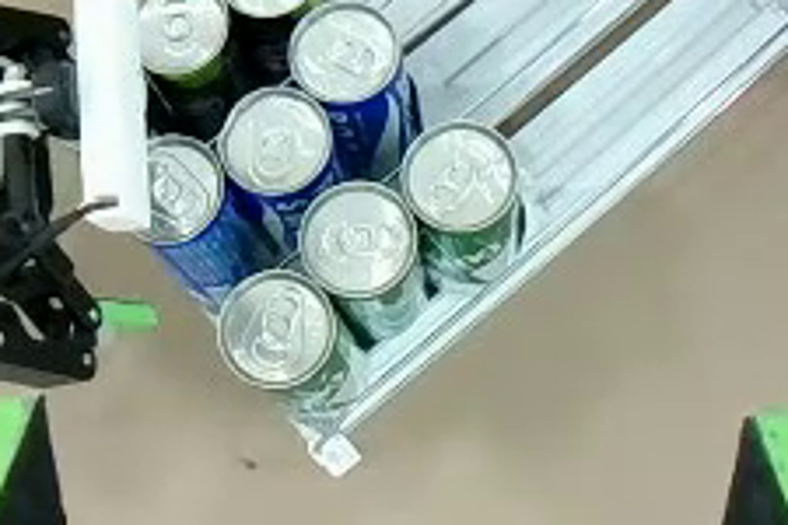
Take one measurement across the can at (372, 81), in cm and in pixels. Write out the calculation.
Actual size ≈ 4.0 cm
Edges: (324, 105), (403, 67)
Size in pixels = √((403 - 324)² + (105 - 67)²) = 88 px
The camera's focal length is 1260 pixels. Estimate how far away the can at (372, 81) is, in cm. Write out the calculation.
Depth = focal length · actual size / size in pixels = 1260 · 4.0 / 88 = 57.3 cm
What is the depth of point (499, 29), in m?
0.720
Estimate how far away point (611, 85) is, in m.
0.700
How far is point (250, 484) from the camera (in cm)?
64.7
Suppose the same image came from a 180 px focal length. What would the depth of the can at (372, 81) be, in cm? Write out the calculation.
Depth = focal length · actual size / size in pixels = 180 · 4.0 / 88 = 8.2 cm
